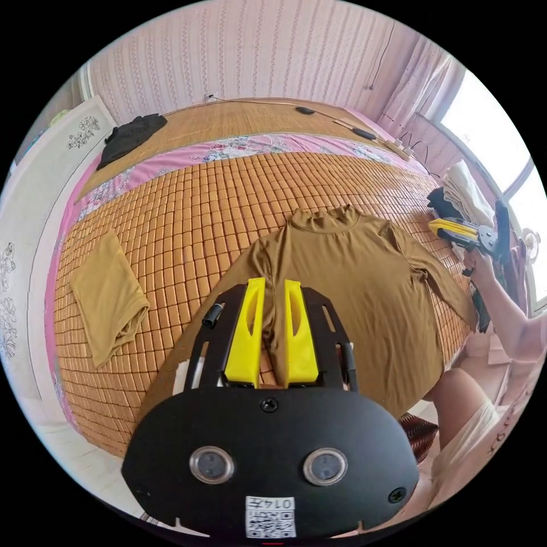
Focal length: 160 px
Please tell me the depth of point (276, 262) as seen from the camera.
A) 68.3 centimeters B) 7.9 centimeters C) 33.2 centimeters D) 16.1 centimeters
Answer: C
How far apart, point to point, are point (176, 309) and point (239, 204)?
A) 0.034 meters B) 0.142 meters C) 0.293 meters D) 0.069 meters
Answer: C
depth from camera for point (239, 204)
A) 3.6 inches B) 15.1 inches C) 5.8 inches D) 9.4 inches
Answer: B
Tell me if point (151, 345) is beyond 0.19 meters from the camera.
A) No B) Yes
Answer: B
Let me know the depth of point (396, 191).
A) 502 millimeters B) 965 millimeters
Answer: A
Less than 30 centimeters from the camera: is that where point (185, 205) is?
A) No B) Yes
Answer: A
